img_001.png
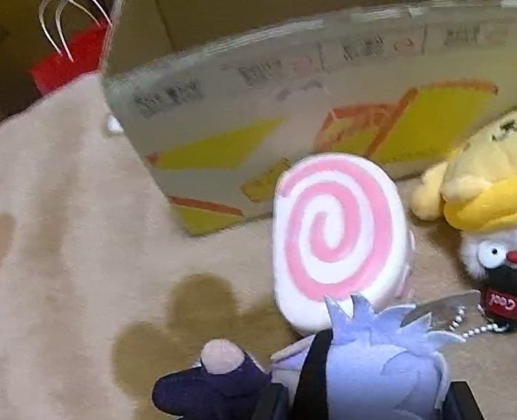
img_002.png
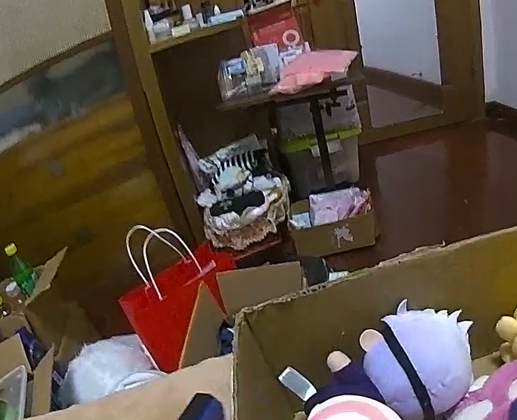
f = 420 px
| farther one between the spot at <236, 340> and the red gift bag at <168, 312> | the red gift bag at <168, 312> |
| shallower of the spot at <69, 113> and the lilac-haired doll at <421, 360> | the lilac-haired doll at <421, 360> |
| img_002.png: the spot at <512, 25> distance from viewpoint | 1.59 metres |
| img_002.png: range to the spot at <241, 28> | 1.29 metres |
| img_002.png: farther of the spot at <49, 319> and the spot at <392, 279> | the spot at <49, 319> |
